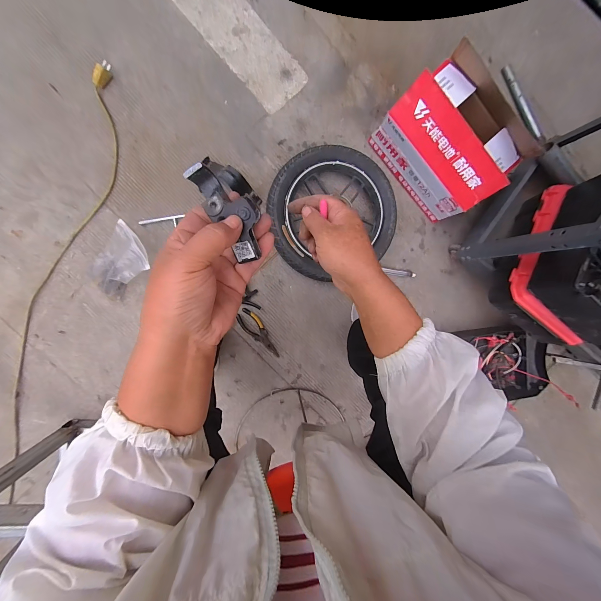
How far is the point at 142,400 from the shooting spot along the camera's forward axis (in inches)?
7.66

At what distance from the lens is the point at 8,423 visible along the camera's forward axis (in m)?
0.726

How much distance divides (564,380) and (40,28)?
1.855 m

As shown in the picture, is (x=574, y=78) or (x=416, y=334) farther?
(x=574, y=78)

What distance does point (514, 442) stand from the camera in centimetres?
22.7

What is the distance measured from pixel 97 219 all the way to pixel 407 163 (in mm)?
868

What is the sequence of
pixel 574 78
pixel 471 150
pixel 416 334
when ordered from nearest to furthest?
1. pixel 416 334
2. pixel 471 150
3. pixel 574 78

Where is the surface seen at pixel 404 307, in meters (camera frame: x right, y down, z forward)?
(0.108, 0.007, 0.266)

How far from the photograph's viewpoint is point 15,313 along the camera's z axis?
0.716 m

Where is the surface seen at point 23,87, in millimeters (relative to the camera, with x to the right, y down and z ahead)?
(-710, -546, 658)

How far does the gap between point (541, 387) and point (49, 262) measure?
151.4 centimetres

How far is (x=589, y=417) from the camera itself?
0.912m

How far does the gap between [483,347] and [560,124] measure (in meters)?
0.768

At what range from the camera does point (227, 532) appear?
8.25 inches

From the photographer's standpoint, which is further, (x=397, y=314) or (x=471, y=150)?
(x=471, y=150)

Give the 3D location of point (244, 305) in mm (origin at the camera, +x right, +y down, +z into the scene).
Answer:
(-165, 15, 748)

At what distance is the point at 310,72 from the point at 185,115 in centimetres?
37.5

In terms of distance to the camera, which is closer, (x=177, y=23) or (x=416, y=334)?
(x=416, y=334)

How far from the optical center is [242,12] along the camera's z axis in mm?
700

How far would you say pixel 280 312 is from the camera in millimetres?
773

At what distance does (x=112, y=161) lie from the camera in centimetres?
69.2

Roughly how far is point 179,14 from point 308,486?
1083mm

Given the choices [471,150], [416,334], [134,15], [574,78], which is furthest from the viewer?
[574,78]
